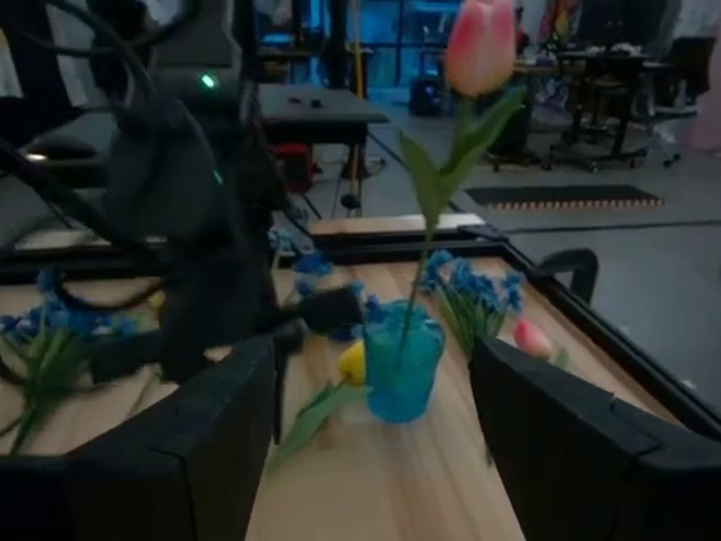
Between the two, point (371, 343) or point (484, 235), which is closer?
point (371, 343)

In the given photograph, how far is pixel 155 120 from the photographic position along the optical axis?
0.243 m

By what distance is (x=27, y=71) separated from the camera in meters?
3.711

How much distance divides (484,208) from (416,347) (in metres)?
3.101

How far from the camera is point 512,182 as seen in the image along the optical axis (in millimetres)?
3892

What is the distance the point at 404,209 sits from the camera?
3.190 metres

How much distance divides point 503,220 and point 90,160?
2.672 metres

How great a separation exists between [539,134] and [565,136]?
0.226 m

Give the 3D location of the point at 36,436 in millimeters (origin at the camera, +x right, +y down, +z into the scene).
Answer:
(-265, 136, 382)

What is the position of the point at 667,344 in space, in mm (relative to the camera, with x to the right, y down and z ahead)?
(1208, 294, 1988)

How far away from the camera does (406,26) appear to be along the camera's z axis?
5058 millimetres

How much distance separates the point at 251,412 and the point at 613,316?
2.360 m

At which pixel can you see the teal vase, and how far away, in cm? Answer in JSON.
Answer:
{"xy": [401, 361], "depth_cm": 39.7}

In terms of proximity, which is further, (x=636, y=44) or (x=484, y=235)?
(x=636, y=44)

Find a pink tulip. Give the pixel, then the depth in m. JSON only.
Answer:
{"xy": [481, 44], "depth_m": 0.228}

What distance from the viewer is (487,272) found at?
2.253 ft

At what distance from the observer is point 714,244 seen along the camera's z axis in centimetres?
289.7

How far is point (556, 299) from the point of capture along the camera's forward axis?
0.605m

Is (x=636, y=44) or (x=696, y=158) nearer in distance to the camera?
(x=636, y=44)
